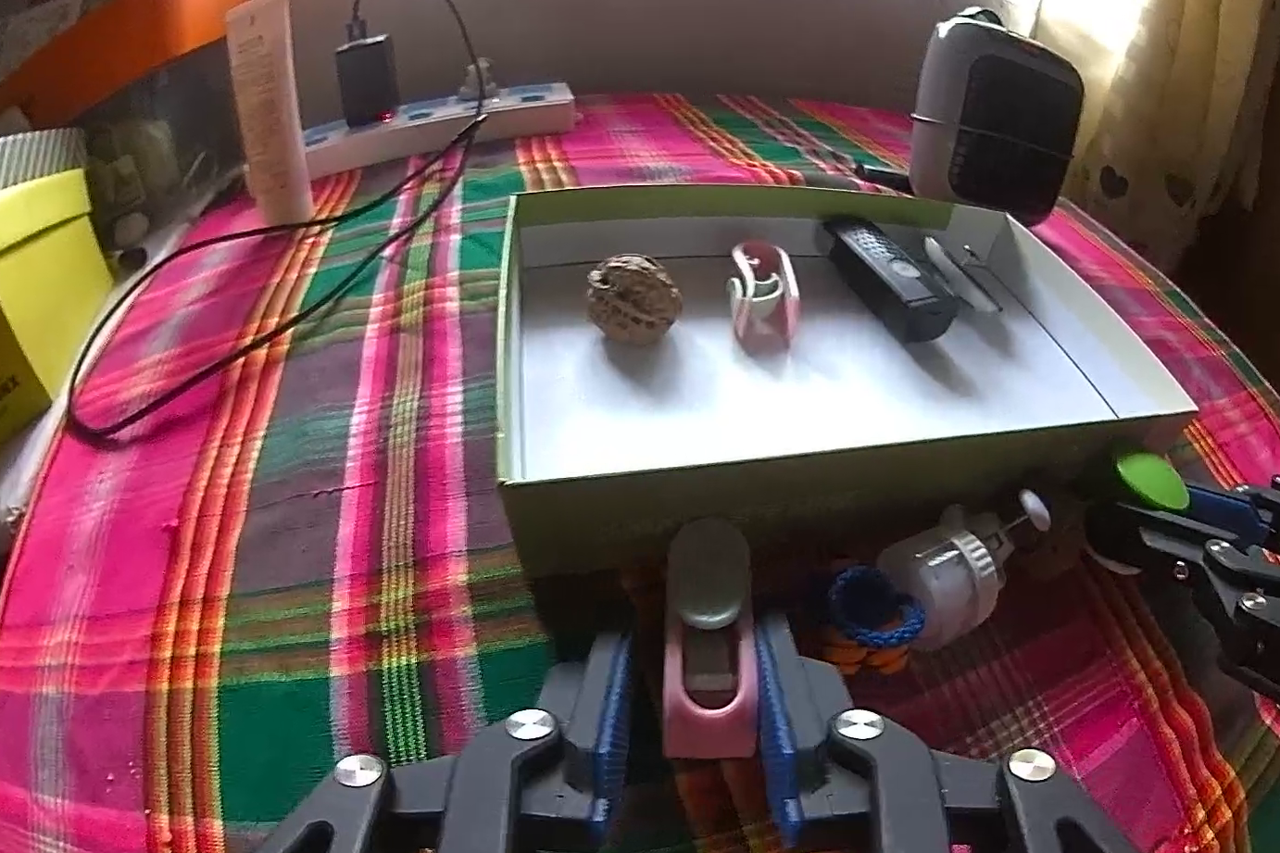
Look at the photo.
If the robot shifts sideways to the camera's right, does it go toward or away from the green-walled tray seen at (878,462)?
toward

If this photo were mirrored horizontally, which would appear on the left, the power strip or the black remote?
the black remote

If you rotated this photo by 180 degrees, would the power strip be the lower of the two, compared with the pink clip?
yes

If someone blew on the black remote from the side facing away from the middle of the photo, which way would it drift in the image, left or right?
left

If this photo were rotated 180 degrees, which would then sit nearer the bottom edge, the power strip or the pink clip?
the power strip

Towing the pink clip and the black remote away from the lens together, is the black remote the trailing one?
no

